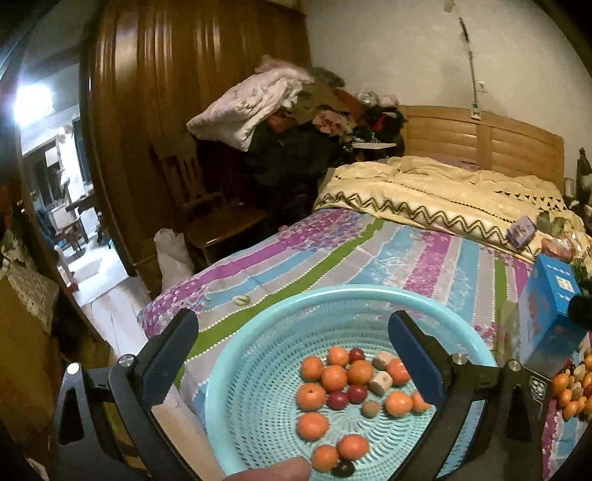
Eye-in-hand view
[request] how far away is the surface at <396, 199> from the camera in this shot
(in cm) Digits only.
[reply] 81.2
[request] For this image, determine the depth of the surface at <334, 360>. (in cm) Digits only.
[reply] 32.1
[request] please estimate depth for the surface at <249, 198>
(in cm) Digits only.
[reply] 130.2
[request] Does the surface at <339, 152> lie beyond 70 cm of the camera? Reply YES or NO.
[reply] YES
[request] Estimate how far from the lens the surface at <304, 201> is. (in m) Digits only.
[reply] 1.375
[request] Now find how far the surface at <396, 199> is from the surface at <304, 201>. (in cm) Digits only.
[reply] 66.3
